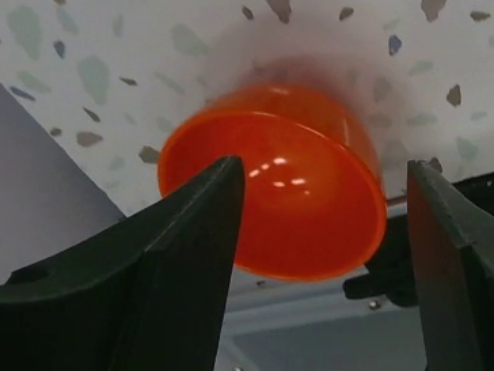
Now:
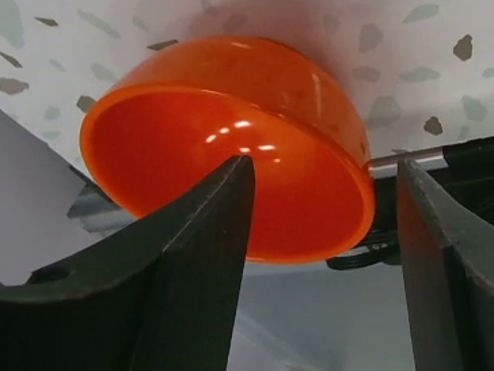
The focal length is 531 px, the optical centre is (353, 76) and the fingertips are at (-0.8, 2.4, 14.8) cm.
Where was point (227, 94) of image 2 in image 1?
[271, 114]
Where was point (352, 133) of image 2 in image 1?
[370, 160]
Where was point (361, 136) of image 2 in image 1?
[377, 169]
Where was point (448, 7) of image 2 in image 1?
[440, 62]
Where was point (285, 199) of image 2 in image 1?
[311, 223]
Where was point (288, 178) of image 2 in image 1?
[314, 205]
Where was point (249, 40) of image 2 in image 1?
[288, 87]
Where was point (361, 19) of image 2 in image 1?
[375, 74]
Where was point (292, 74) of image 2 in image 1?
[324, 107]
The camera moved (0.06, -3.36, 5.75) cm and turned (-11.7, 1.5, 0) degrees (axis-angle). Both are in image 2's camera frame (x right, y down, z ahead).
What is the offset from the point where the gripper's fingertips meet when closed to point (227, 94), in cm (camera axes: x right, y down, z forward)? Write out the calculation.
Same point in image 1: (271, 114)
Lens distortion: small
With the camera's turn undone = (271, 114) rotated by (11.7, -1.5, 0) degrees = (256, 5)
Shift in y = 5 - 94 = -89 px
Pixels from centre = 5 - 76 = -71 px
Depth = (focal length · move down - pixels from centre · move ahead) / shift = (531 · (-3.36) - (-71) · 5.75) / (-89) = (-1784.16 - (-408.25)) / (-89) = -1375.91 / (-89) = 15.5 cm
Right of the camera = (x - centre x) · depth / focal length = (227 - 353) · 15.5 / 531 = -3.7 cm
Down from the camera = (y - centre y) · depth / focal length = (94 - 76) · 15.5 / 531 = 0.5 cm
From the fingertips = (right, down, depth) - fingertips = (-3.7, 0.5, 15.5) - (-0.8, 2.4, 14.8) = (-2.9, -1.9, 0.7) cm
Would the fingertips close on that exact spot? no
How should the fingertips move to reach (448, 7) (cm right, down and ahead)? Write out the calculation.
Same point in image 1: (440, 62)
Lens distortion: small
With the camera's turn undone = (440, 62) rotated by (11.7, -1.5, 0) degrees = (428, -48)
Shift in y = -48 - 7 = -55 px
Pixels from centre = -48 - 76 = -124 px
Depth = (focal length · move down - pixels from centre · move ahead) / shift = (531 · (-3.36) - (-124) · 5.75) / (-55) = (-1784.16 - (-713)) / (-55) = -1071.16 / (-55) = 19.5 cm
Right of the camera = (x - centre x) · depth / focal length = (448 - 353) · 19.5 / 531 = 3.5 cm
Down from the camera = (y - centre y) · depth / focal length = (7 - 76) · 19.5 / 531 = -2.5 cm
From the fingertips = (right, down, depth) - fingertips = (3.5, -2.5, 19.5) - (-0.8, 2.4, 14.8) = (4.3, -4.9, 4.7) cm
Would the fingertips close on that exact spot? no
